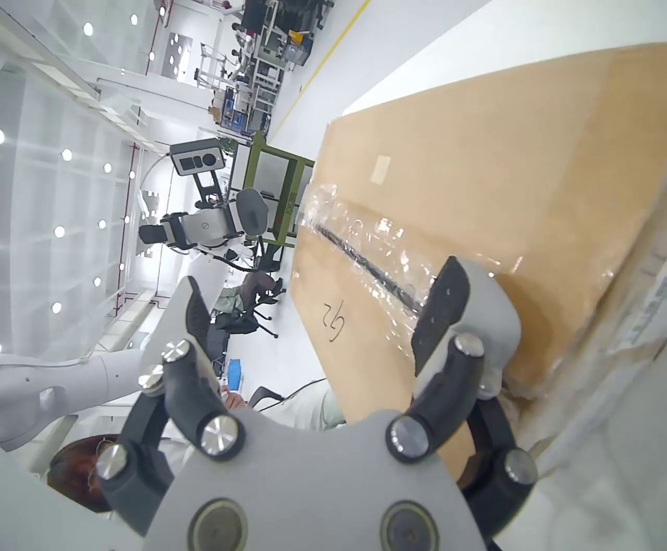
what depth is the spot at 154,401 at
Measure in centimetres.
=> 7.2 centimetres
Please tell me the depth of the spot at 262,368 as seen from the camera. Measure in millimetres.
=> 3227 millimetres
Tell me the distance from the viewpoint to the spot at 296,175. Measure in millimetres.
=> 1689 millimetres
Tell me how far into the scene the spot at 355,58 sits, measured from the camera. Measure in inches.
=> 82.9 inches
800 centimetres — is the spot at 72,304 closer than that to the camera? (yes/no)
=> Yes
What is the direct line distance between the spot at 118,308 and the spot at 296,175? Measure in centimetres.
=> 675.3 centimetres
